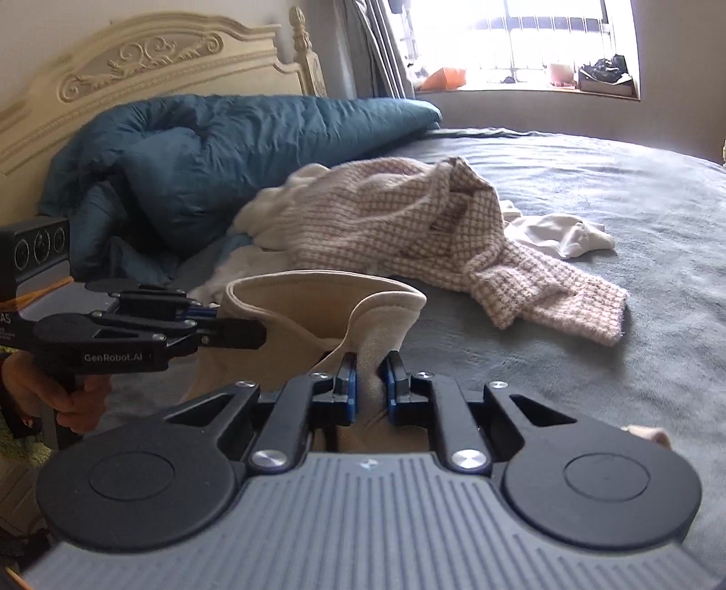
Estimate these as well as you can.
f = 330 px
Question: Give me the direct distance from the bed at pixel (x=635, y=204) to the headboard at pixel (x=136, y=59). Use cm.
Answer: roughly 158.4 centimeters

Question: Give me the range from the camera to the bed at pixel (x=635, y=204). Use cm.
Answer: roughly 53.9 centimeters

Question: What's the distance to the surface at (x=389, y=79) from the camera position (cm)?
Answer: roughly 171.8 centimeters

Question: Tell me the distance from the camera to the blue duvet at pixel (x=204, y=159). Use cm.
Answer: roughly 72.2 centimeters

